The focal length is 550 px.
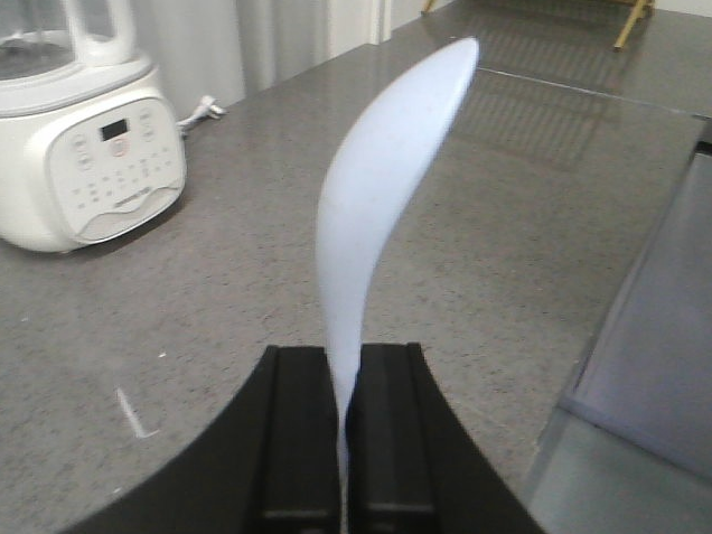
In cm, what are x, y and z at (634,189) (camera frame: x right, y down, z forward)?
(35.5, -9.9, 71.9)

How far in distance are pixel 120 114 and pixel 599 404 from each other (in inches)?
40.07

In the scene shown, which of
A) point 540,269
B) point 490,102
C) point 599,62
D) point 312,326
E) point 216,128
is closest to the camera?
point 312,326

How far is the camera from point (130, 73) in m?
0.538

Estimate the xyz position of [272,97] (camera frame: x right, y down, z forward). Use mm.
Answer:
(-140, -283, 914)

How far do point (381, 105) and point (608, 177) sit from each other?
0.716 metres

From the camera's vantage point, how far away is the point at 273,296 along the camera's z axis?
1.790 ft

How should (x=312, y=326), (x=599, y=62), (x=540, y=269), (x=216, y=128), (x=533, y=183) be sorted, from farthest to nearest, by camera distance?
1. (x=599, y=62)
2. (x=216, y=128)
3. (x=533, y=183)
4. (x=540, y=269)
5. (x=312, y=326)

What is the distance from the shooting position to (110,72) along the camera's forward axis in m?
0.531

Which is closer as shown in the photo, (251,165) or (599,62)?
(251,165)

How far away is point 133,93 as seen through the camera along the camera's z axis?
0.535m

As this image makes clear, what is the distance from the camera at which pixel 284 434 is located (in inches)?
3.49

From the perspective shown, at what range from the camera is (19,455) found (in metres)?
0.411

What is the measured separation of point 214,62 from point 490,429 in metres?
0.675

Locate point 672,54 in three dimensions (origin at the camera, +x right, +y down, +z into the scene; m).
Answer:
(0.629, -0.425, 1.112)

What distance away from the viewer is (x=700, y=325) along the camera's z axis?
0.907 metres

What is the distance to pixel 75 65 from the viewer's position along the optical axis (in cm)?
52.7

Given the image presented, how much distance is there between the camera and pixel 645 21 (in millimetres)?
1279

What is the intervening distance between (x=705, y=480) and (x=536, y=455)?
847mm

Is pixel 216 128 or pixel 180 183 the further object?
pixel 216 128

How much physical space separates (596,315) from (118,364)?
0.439 meters

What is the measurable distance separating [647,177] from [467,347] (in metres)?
0.418

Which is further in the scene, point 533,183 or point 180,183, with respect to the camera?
point 533,183
